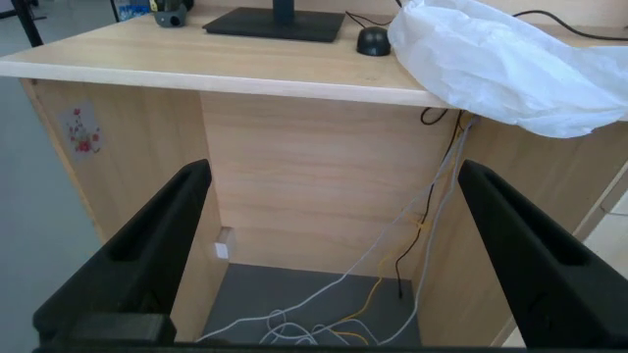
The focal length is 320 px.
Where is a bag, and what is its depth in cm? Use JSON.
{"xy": [537, 83], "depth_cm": 29.0}
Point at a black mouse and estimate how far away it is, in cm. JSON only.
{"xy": [374, 44], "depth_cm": 46.7}
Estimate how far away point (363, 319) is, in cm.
111.0
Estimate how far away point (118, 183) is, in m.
0.630
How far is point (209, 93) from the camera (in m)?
0.867
